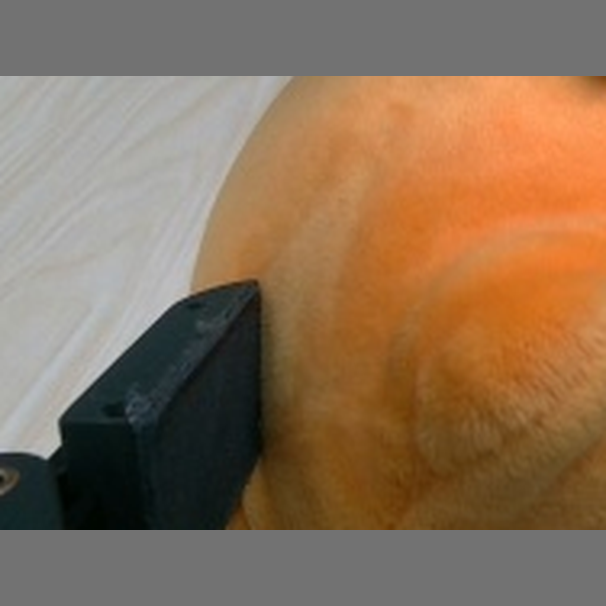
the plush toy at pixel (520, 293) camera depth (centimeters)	7
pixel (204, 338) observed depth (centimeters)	8
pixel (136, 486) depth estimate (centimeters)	7
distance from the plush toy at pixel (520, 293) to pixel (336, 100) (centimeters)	3
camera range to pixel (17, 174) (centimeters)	26
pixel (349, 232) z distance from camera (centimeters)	8
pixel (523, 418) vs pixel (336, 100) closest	pixel (523, 418)
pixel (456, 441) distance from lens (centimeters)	7
